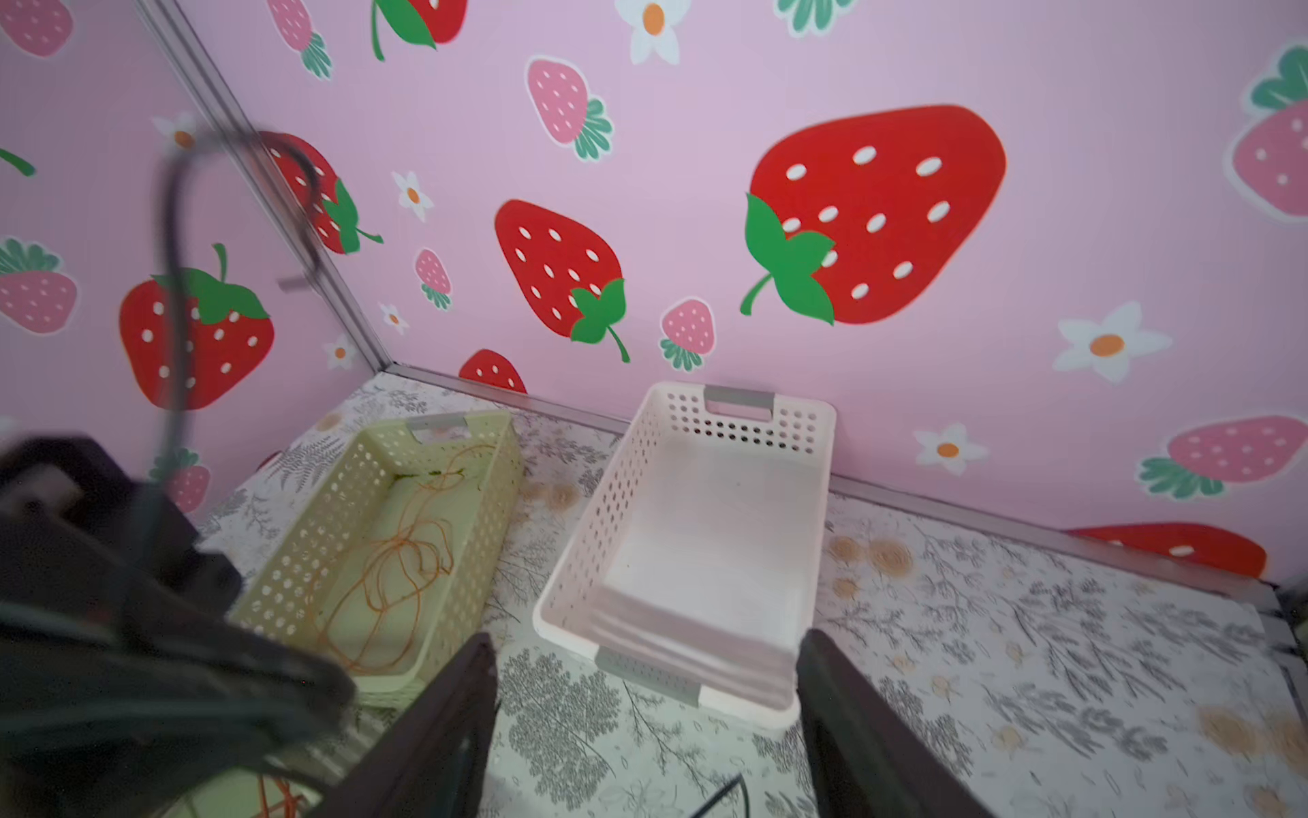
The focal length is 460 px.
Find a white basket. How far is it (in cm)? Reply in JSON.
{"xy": [678, 594], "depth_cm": 44.4}
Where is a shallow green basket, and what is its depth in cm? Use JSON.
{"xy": [310, 572], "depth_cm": 49.1}
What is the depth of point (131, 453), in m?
0.612
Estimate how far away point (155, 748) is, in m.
0.104
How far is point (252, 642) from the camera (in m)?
0.100
